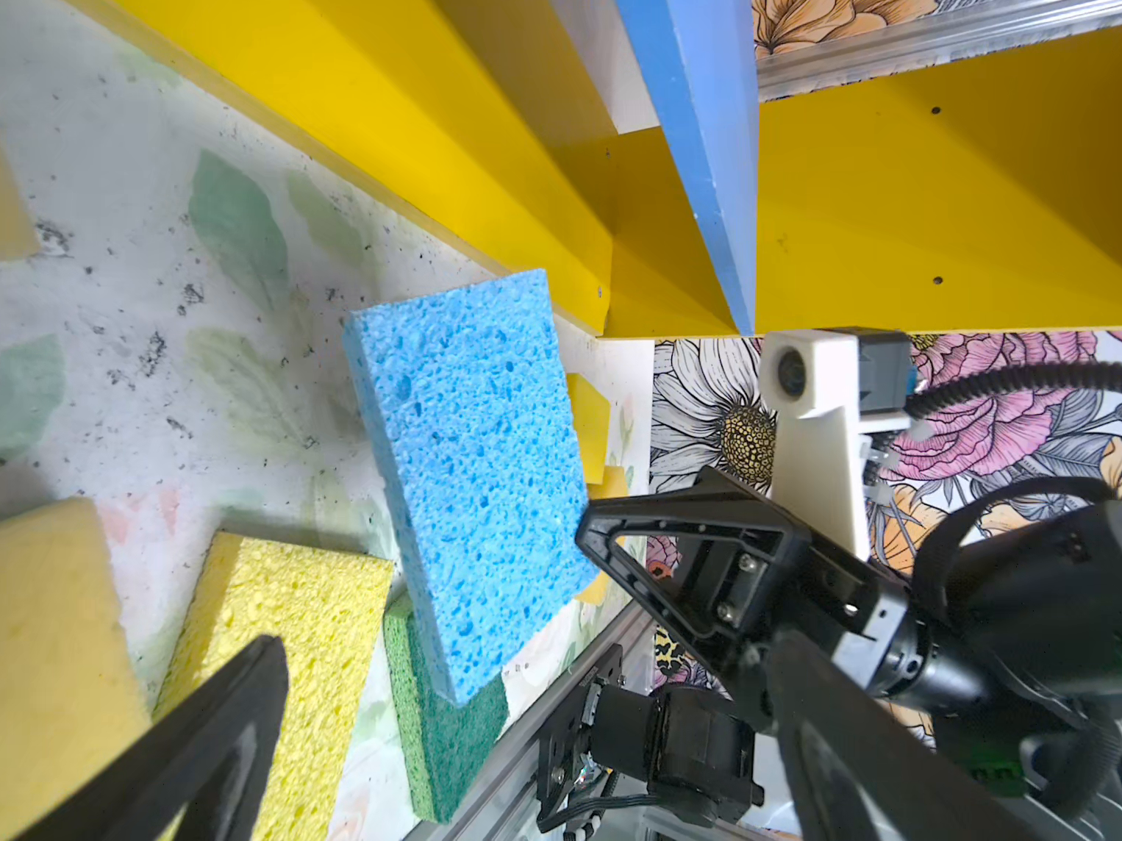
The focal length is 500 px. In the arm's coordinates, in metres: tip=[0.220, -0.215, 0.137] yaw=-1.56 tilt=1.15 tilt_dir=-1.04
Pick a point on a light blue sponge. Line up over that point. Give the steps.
Light blue sponge: at (456, 370)
Where the gripper would land: (152, 565)
Gap right in the picture ≈ 0.047 m
Gap up in the picture ≈ 0.056 m
Picture right, in the arm's axes = (cos(yaw), sin(yaw)) = (cos(-1.56), sin(-1.56)) = (0.011, -1.000)
Picture up, in the arm's axes = (-sin(yaw), cos(yaw)) = (1.000, 0.011)
Move = gap right × picture right + gap up × picture up = 0.047 × (0.011, -1.000) + 0.056 × (1.000, 0.011) = (0.057, -0.046) m
New position = tip + move = (0.220, -0.215) + (0.057, -0.046) = (0.277, -0.261) m
Length of the move = √(0.057² + (-0.046)²) = 0.073 m
Lined up before moving (within 0.02 m)? 0.073 ≥ 0.02, so no
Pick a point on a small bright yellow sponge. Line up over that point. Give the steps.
Small bright yellow sponge: at (589, 404)
Where the gripper would land: (152, 565)
Gap right in the picture ≈ 0.300 m
Gap up in the picture ≈ 0.038 m
Picture right, in the arm's axes = (cos(yaw), sin(yaw)) = (cos(-1.56), sin(-1.56)) = (0.011, -1.000)
Picture up, in the arm's axes = (-sin(yaw), cos(yaw)) = (1.000, 0.011)
Move = gap right × picture right + gap up × picture up = 0.300 × (0.011, -1.000) + 0.038 × (1.000, 0.011) = (0.041, -0.300) m
New position = tip + move = (0.220, -0.215) + (0.041, -0.300) = (0.261, -0.515) m
Length of the move = √(0.041² + (-0.300)²) = 0.303 m
Lined up before moving (within 0.02 m)? 0.303 ≥ 0.02, so no
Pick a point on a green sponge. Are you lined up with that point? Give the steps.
Green sponge: at (447, 735)
Where the gripper would land: (152, 565)
Gap right in the picture ≈ 0.126 m
Gap up in the picture ≈ -0.117 m
Picture right, in the arm's axes = (cos(yaw), sin(yaw)) = (cos(-1.56), sin(-1.56)) = (0.011, -1.000)
Picture up, in the arm's axes = (-sin(yaw), cos(yaw)) = (1.000, 0.011)
Move = gap right × picture right + gap up × picture up = 0.126 × (0.011, -1.000) + (-0.117) × (1.000, 0.011) = (-0.116, -0.127) m
New position = tip + move = (0.220, -0.215) + (-0.116, -0.127) = (0.104, -0.342) m
Length of the move = √((-0.116)² + (-0.127)²) = 0.172 m
Lined up (within 0.02 m)? 0.172 ≥ 0.02, so no
